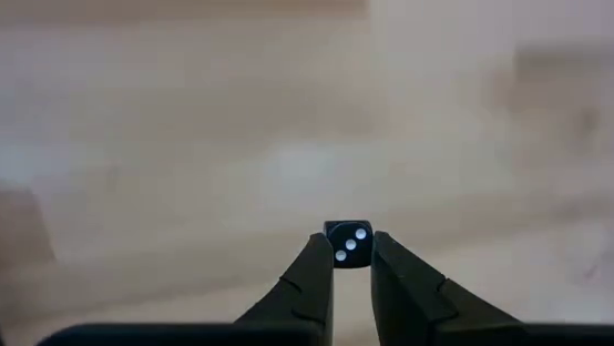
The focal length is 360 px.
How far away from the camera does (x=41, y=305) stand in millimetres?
187

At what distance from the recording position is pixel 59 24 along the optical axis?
6.15 inches

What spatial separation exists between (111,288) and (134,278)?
13 millimetres

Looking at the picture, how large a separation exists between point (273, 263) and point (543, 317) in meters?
0.233

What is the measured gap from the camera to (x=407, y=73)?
19.7 centimetres

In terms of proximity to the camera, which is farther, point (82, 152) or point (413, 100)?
point (413, 100)

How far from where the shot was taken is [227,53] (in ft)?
0.571

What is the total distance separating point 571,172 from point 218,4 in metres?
0.251

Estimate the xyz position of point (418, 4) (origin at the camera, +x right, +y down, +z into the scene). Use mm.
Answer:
(59, -88, 188)

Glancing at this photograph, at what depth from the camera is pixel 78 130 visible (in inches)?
6.64

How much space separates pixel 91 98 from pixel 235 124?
0.213 feet

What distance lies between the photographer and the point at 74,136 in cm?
16.9

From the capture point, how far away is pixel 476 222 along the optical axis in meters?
0.237

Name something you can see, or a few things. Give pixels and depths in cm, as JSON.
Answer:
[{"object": "tiny dark die", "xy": [348, 244], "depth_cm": 10.0}]

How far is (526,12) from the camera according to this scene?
203 millimetres

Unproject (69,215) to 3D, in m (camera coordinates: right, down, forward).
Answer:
(-0.116, 0.021, 0.178)

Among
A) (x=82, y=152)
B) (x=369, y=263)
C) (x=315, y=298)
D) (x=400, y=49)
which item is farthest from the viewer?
(x=400, y=49)

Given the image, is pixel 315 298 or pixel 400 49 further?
pixel 400 49
